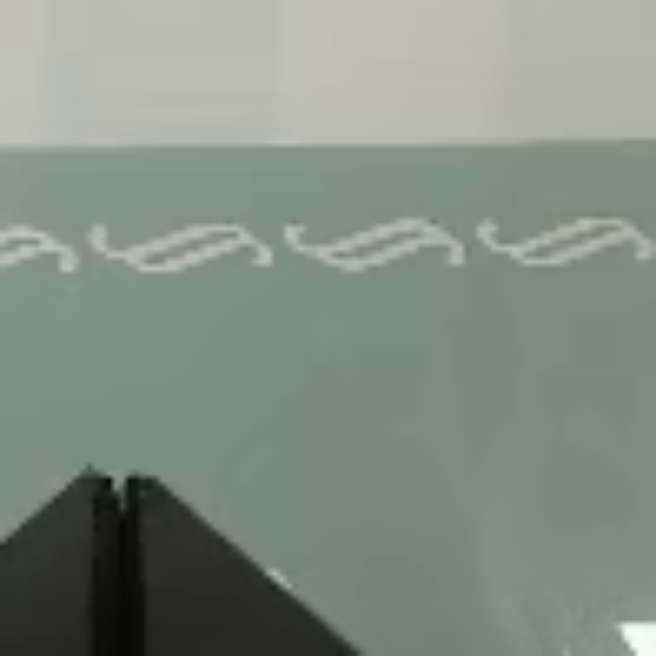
- camera to the spot at 255,102 distance pls
[A] 65 mm
[B] 32 mm
[C] 278 mm
[D] 135 mm
- [C] 278 mm
- Distance between the spot at 566,43 and the spot at 288,228 please
[A] 114 mm
[B] 222 mm
[C] 432 mm
[D] 58 mm
- [D] 58 mm
- Say the depth of the spot at 321,308.
[A] 638 mm
[B] 294 mm
- [B] 294 mm
- What's the camera's distance to the spot at 586,301?
[A] 624 mm
[B] 302 mm
[C] 1287 mm
[D] 2655 mm
- [B] 302 mm
- does the spot at 566,43 sit further than 200 mm away from the lens
[A] No
[B] Yes
- [B] Yes
- Depth estimate for the spot at 288,228, please.
[A] 288 mm
[B] 537 mm
- [A] 288 mm
- How far away from the viewer does the spot at 559,115 sit?
[A] 130 mm
[B] 289 mm
[C] 430 mm
[D] 193 mm
- [B] 289 mm
